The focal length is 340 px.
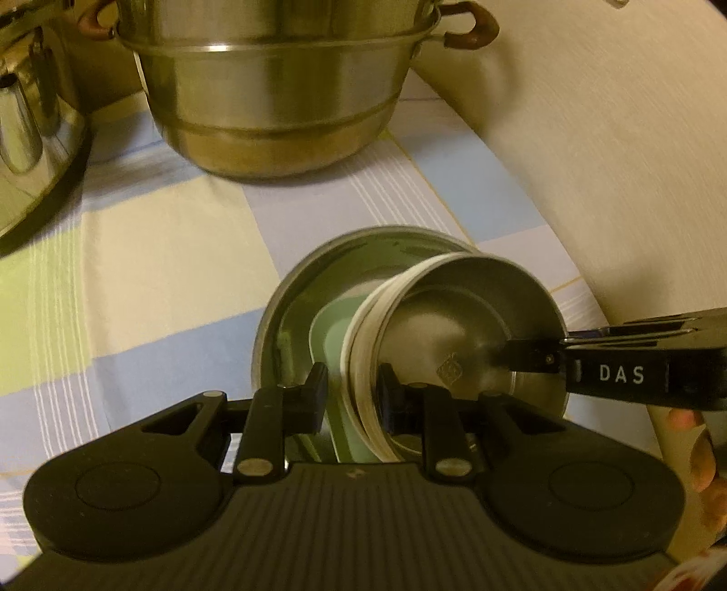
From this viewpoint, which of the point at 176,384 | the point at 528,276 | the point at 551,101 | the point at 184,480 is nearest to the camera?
the point at 184,480

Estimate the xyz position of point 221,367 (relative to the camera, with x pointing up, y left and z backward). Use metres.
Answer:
(-0.056, 0.094, -0.222)

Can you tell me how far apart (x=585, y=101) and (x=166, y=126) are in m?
0.40

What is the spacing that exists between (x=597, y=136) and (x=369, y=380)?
0.33m

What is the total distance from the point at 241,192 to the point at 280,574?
298mm

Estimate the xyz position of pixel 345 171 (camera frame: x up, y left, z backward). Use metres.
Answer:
(0.114, 0.010, -0.317)

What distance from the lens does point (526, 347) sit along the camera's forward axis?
0.15 meters

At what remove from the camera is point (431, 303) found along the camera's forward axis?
0.590ft

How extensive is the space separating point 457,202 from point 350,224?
0.12 meters

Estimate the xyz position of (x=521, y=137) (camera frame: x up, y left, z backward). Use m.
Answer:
(0.179, -0.198, -0.339)

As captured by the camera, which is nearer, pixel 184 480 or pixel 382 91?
pixel 184 480

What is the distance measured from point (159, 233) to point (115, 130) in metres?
0.19

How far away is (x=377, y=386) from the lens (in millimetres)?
127

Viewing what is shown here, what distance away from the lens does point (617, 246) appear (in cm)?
27.3

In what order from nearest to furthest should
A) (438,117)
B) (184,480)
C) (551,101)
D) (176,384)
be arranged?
1. (184,480)
2. (176,384)
3. (551,101)
4. (438,117)

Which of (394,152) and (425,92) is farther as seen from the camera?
(425,92)

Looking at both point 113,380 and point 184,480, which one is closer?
point 184,480

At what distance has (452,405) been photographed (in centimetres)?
9.0

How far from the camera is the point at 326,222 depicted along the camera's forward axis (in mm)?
288

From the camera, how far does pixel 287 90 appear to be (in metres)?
0.20

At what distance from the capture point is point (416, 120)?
1.232ft

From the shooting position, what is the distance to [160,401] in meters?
0.20

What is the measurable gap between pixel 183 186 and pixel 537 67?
390 millimetres
